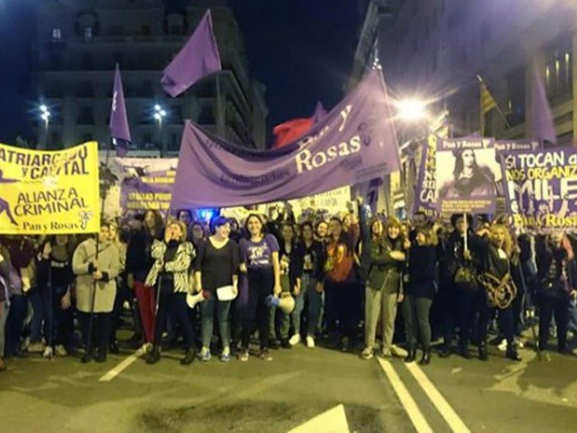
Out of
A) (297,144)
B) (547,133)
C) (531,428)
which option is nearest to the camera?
(531,428)

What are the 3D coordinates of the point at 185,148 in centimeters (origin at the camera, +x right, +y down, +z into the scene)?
(-131, -87, 868)

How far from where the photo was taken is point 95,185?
8.70 m

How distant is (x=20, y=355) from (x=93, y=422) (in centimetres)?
356

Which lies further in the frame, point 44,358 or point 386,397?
point 44,358

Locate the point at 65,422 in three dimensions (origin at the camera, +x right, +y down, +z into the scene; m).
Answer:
(-2.04, 1.89, 6.23)

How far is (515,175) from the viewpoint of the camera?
984 cm

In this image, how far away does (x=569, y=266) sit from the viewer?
376 inches

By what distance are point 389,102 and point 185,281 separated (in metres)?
3.54

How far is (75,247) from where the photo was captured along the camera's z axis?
9.59 meters

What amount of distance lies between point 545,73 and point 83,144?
676 inches

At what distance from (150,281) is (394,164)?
3.59 m

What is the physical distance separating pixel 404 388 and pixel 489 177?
3914 millimetres

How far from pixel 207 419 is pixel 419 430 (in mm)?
1932

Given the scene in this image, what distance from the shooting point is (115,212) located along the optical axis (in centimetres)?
1774

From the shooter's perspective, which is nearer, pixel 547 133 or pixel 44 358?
pixel 44 358

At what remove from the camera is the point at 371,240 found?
30.4 feet

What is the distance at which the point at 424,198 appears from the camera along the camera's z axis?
1246 cm

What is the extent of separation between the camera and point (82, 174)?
28.6 ft

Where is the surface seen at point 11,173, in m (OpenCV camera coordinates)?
(-3.52, -0.55, 8.62)

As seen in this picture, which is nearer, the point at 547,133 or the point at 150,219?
the point at 150,219

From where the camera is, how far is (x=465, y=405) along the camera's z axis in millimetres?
6819

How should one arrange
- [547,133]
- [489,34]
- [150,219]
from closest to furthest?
1. [150,219]
2. [547,133]
3. [489,34]
